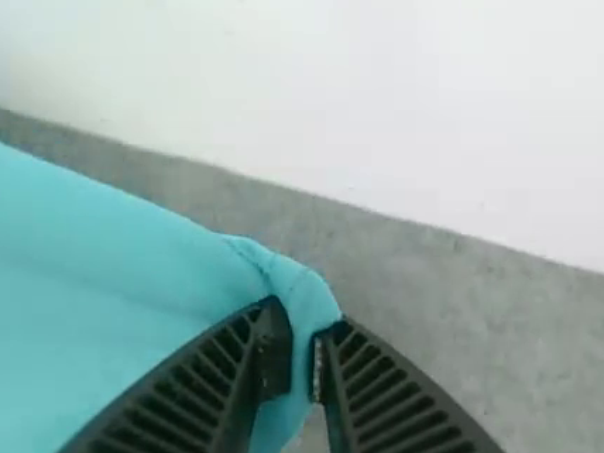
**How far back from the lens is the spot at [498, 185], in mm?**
Roughly 451 millimeters

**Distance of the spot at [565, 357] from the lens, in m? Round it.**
Roughly 0.48 meters

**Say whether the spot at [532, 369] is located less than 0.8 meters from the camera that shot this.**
Yes

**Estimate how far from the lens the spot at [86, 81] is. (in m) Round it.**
Roughly 0.41 meters

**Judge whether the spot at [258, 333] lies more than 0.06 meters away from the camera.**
Yes

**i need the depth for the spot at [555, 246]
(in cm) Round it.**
Roughly 50 centimeters

